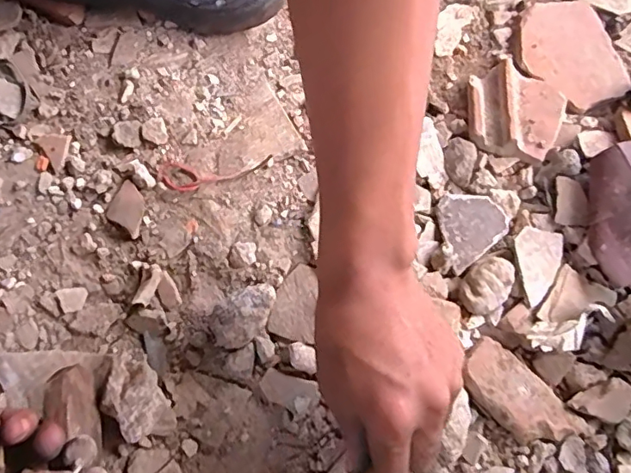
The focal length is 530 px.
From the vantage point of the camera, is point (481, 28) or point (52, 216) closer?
point (52, 216)

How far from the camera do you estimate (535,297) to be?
42.0 centimetres

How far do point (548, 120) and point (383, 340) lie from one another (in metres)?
0.27

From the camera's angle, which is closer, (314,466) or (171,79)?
(314,466)

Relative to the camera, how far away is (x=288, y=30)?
496mm

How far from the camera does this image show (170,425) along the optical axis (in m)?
0.39

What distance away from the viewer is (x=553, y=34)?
485 mm

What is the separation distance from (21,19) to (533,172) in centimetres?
48.8

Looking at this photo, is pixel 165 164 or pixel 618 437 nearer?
pixel 618 437

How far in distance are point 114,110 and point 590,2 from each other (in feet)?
1.52

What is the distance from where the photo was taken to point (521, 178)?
45.5 cm

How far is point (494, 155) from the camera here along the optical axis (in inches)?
18.03

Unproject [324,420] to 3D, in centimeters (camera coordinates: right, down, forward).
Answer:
(0.6, 13.5, 40.8)

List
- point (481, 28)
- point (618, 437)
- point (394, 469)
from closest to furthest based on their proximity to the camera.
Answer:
point (394, 469)
point (618, 437)
point (481, 28)

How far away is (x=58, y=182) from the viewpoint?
1.461ft

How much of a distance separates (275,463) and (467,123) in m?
0.31

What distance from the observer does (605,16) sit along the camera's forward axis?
1.665 ft

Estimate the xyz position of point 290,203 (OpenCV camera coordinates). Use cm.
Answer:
(-2.1, -2.9, 44.5)

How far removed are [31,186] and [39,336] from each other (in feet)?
0.41

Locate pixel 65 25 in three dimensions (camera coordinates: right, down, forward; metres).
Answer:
(-0.239, -0.203, 0.489)

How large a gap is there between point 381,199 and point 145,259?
0.741 ft

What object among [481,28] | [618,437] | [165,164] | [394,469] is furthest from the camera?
[481,28]

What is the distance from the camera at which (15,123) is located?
1.502 ft
